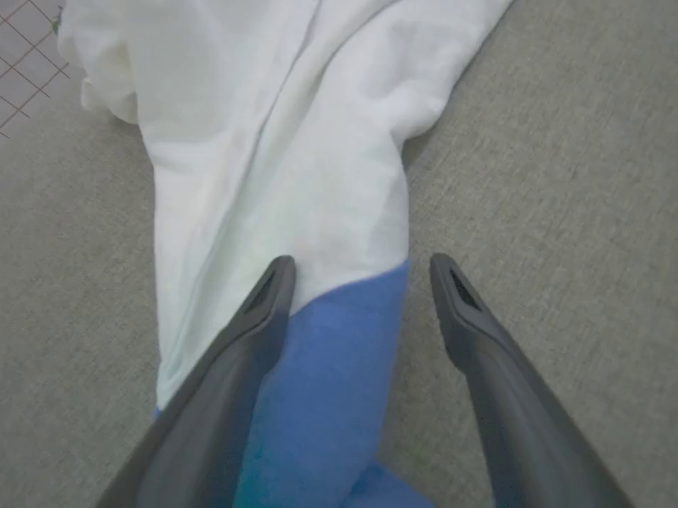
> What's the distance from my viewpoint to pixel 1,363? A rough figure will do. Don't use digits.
One hundred twenty-eight millimetres
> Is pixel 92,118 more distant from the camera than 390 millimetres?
No
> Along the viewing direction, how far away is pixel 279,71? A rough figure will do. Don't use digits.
One hundred forty-seven millimetres
